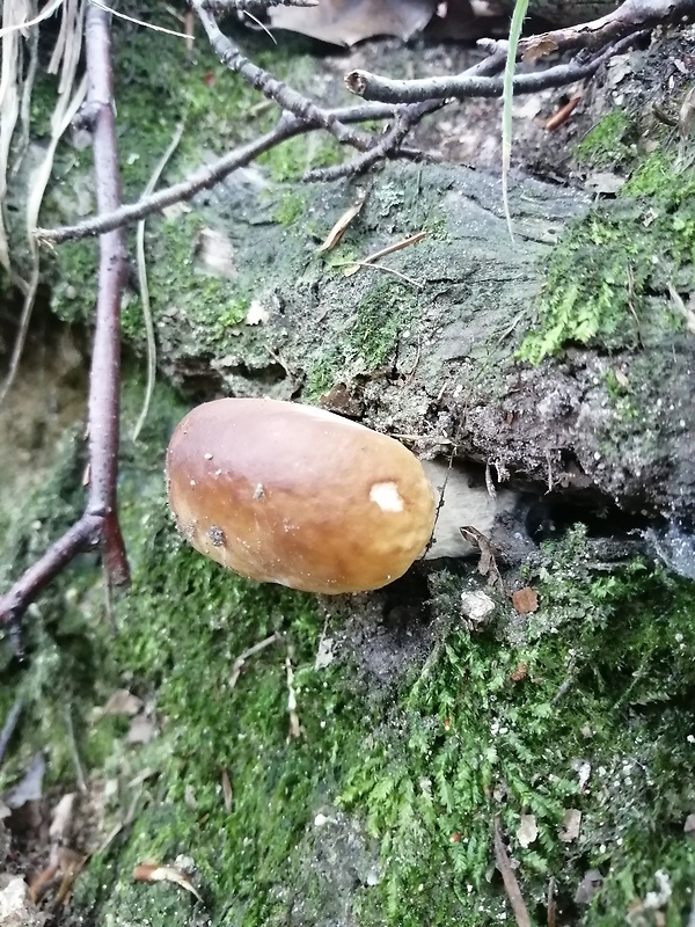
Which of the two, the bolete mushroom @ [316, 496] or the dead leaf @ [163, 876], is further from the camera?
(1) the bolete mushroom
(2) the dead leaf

2

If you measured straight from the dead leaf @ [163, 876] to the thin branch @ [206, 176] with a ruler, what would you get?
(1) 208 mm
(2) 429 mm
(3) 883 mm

1

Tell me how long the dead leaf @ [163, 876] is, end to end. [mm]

21 mm

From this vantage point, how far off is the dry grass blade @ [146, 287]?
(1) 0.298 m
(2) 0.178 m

1

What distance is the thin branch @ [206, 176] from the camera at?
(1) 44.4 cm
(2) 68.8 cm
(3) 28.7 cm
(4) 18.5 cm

3

